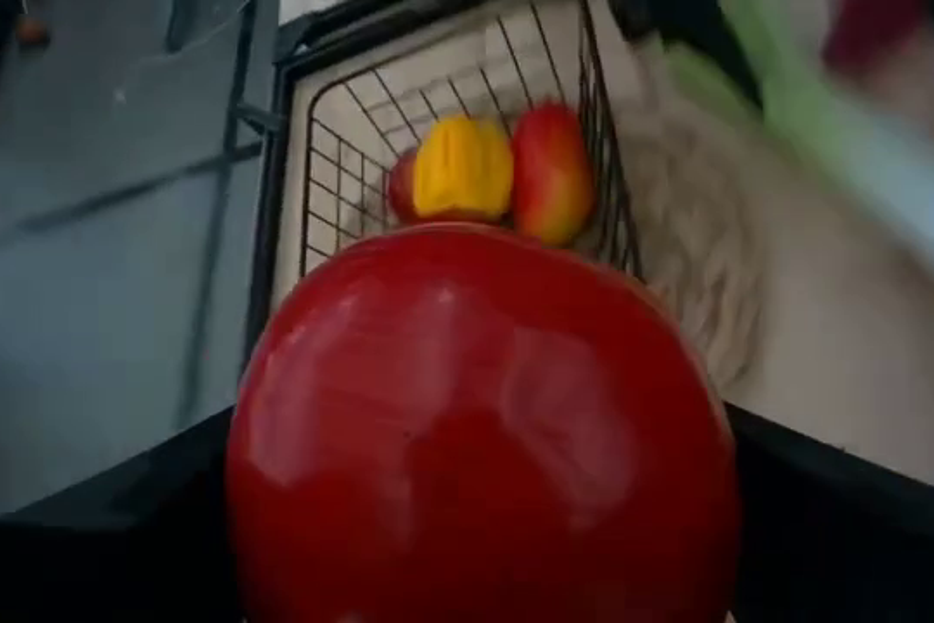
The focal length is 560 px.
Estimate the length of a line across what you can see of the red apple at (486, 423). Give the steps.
Physical size ≈ 6.7 cm
Endpoints: (232, 423), (727, 423)
Size in pixels = 727 - 232 = 495 px
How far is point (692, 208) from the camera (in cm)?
41.6
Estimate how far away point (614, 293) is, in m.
0.074
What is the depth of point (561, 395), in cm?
6.5
